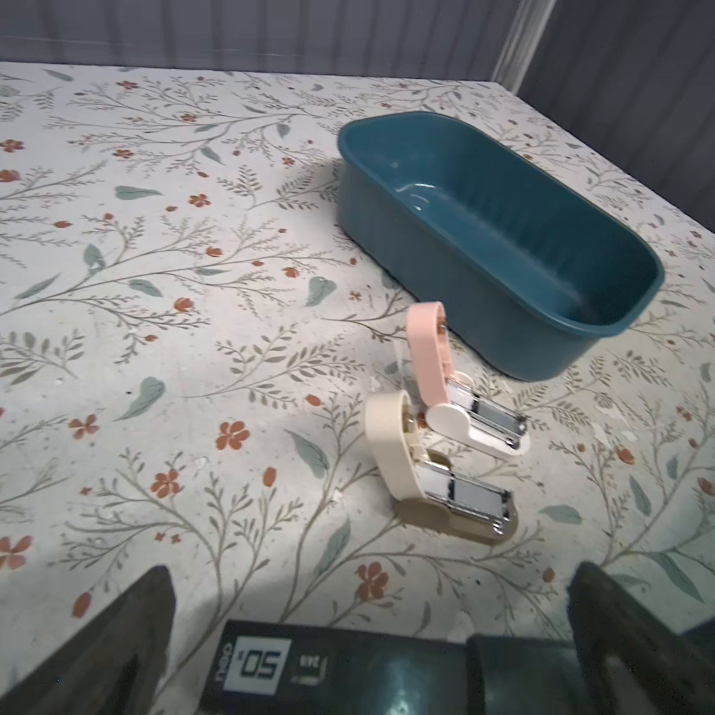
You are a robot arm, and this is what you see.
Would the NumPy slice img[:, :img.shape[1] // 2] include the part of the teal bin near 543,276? no
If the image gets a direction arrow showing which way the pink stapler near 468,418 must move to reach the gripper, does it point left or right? left
